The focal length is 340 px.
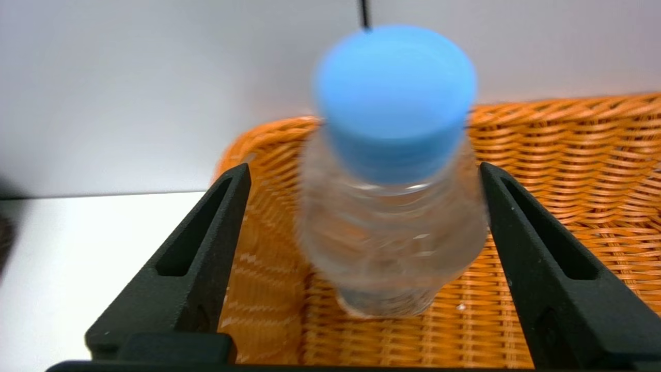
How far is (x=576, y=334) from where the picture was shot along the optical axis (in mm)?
68

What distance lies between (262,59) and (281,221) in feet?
0.327

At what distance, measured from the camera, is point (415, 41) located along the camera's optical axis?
14.9 centimetres

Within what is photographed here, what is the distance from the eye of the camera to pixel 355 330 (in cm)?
21.2

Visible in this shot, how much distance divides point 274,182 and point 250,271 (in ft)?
0.181

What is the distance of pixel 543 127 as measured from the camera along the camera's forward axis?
6.98 inches

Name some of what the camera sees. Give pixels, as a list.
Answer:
- bottle (393,217)

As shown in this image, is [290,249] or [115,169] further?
[115,169]

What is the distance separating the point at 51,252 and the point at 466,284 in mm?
338

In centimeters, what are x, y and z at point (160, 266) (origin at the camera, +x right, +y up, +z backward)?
(-4.2, -1.9, -8.2)

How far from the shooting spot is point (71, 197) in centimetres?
31.7

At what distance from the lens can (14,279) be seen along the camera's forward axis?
28.1 centimetres

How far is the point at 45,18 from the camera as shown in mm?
149

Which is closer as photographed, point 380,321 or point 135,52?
point 135,52

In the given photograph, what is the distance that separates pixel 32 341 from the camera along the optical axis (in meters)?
0.252

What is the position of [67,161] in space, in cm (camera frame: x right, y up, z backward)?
(-20.8, 2.1, -26.0)

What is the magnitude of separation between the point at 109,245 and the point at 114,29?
19.9cm

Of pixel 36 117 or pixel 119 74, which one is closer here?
pixel 119 74
